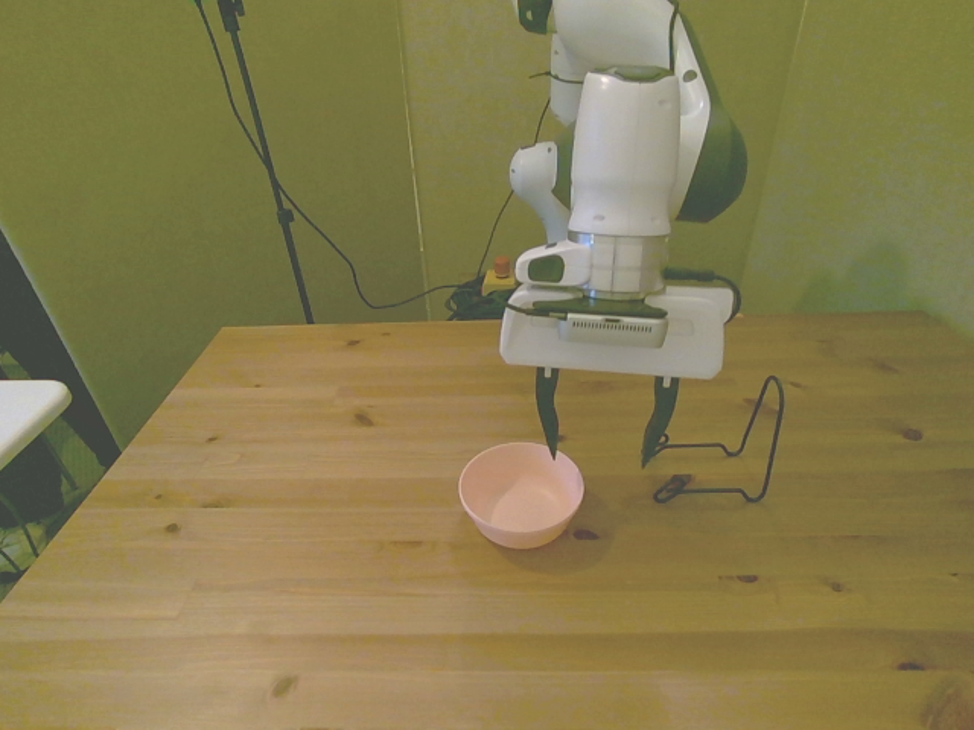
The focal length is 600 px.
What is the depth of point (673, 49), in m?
0.61
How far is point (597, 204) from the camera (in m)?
0.48
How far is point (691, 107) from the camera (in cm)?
58.5
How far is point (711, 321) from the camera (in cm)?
51.1
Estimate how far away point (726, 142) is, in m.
0.54
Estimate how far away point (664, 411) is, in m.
0.55
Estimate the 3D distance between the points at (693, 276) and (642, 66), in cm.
28.1
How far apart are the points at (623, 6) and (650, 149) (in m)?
0.26
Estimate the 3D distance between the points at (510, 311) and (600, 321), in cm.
8.0
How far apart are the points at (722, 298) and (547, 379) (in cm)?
16.8
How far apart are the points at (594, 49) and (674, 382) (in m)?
0.38
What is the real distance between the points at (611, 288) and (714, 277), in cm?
9.4
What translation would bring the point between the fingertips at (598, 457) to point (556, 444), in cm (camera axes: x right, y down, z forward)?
-4.3, -1.3, -0.7
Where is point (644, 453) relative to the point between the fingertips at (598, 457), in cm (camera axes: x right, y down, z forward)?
3.9, -0.6, -2.3
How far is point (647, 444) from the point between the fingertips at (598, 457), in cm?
5.1
